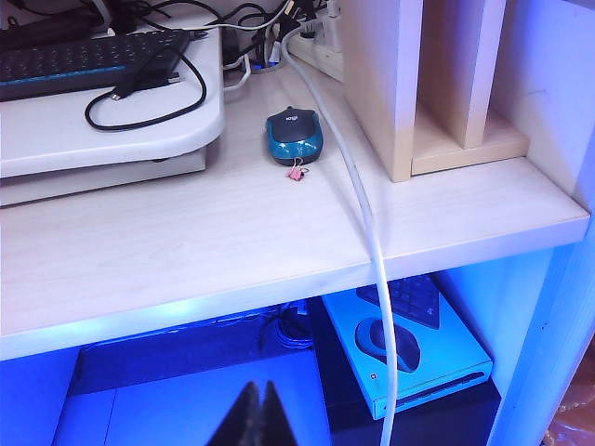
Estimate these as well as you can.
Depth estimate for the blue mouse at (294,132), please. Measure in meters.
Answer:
0.405 m
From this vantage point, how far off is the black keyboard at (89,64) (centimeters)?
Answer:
47.5 cm
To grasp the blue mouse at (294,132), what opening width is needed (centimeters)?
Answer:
5.3 cm
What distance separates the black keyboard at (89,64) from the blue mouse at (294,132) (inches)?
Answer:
10.1 in
